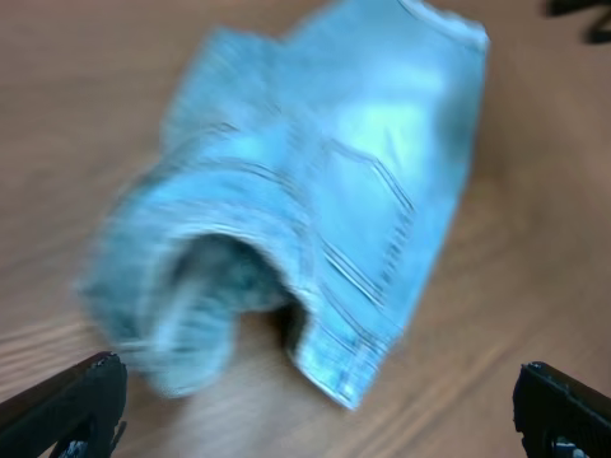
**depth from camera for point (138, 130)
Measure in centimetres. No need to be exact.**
38

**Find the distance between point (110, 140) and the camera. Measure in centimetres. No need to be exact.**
36

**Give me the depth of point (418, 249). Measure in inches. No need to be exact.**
16

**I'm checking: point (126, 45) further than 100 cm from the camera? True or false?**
False.

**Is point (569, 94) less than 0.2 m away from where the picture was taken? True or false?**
False.

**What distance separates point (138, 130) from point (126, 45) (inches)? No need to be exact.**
4

